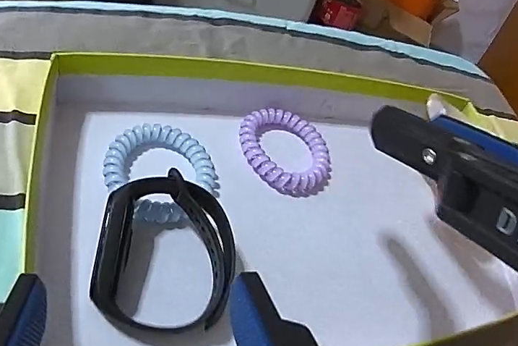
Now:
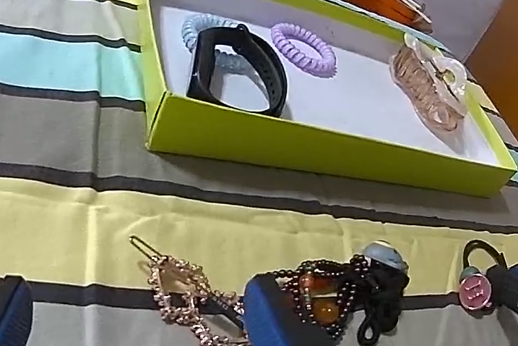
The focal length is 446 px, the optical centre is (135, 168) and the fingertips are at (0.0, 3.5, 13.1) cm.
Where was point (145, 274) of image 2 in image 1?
out of view
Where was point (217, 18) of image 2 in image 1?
[160, 126]
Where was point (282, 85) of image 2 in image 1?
[226, 267]
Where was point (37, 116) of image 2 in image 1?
out of view
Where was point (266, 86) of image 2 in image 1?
[212, 255]
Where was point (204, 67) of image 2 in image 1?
[111, 259]
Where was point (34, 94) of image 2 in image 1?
out of view
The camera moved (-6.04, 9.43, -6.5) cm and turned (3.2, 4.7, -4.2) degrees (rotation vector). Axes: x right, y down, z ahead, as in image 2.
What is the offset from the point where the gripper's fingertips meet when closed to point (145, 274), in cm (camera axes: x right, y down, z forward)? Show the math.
In image 1: out of view, so can't triangulate
Depth by eye ≈ 16.4 cm
Right of the camera = (x - centre x) × depth / focal length = (145 - 135) × 16.4 / 446 = 0.4 cm
Down from the camera = (y - centre y) × depth / focal length = (274 - 168) × 16.4 / 446 = 3.9 cm
From the fingertips = (right, down, depth) - fingertips = (0.4, 3.9, 16.4) - (0.0, 3.5, 13.1) = (0.4, 0.4, 3.3) cm
Between the fingers? no
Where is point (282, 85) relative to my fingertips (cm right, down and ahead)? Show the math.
In image 1: (226, 267)
Lens distortion: small
Corrected for the turn = (226, 267) rotated by (-3.2, -4.7, 4.2) degrees = (181, 297)
Parallax in y = 297 - 85 = 212 px
Pixels from centre = 297 - 168 = 129 px
Depth = (focal length × move down - pixels from centre × move ahead) / parallax = (446 × 9.43 - 129 × (-6.5)) / 212 = (4205.78 - (-838.5)) / 212 = 5044.28 / 212 = 23.8 cm
Right of the camera ≈ 8.2 cm
Down from the camera ≈ -4.7 cm
From the fingertips = (right, down, depth) - fingertips = (8.2, -4.7, 23.8) - (0.0, 3.5, 13.1) = (8.2, -8.2, 10.7) cm
Between the fingers? no
